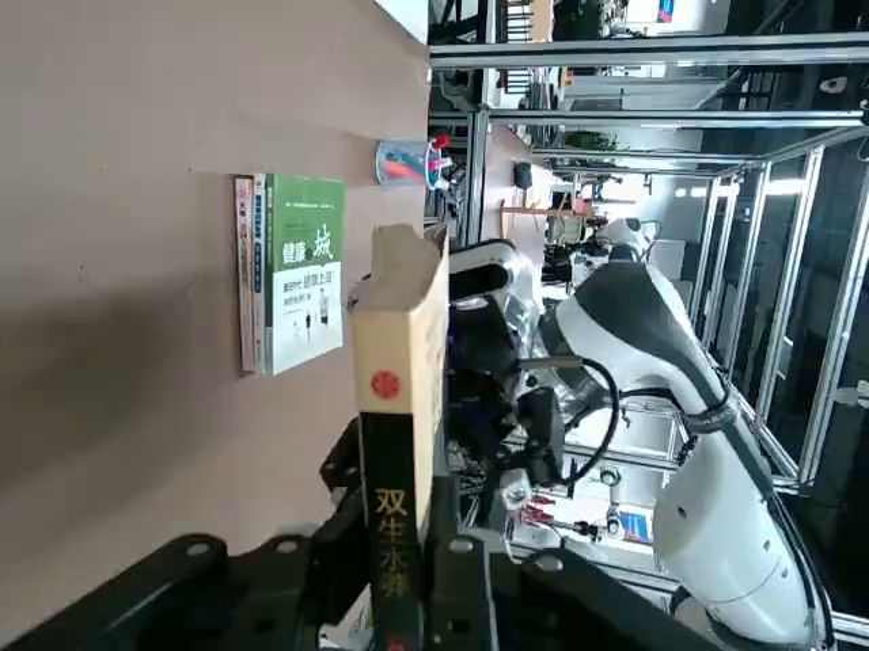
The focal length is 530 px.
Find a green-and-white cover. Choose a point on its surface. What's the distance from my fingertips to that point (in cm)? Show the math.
Where the fingertips would meet: pixel (409, 503), depth ≈ 15.6 cm
Green-and-white cover: pixel (306, 206), depth ≈ 65.3 cm
Forward = object depth - fingertip depth = 65.3 - 15.6 = 49.7 cm
Right of the fingertips ≈ -15.4 cm
Down from the fingertips ≈ -20.8 cm
Distance = √(forward² + right² + down²) = √(49.7² + (-15.4)² + (-20.8)²) = 56.0 cm
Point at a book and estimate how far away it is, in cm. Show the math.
Location: (242, 182)
Edges: (243, 176), (246, 370)
Apparent size = √((246 - 243)² + (370 - 176)²) = 194 px
Real size ≈ 22.8 cm
Distance = focal length × real size / apparent size = 530 × 22.8 / 194 = 62.3 cm
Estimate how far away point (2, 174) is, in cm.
36.0
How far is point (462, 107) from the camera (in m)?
1.822
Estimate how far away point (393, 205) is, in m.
1.053
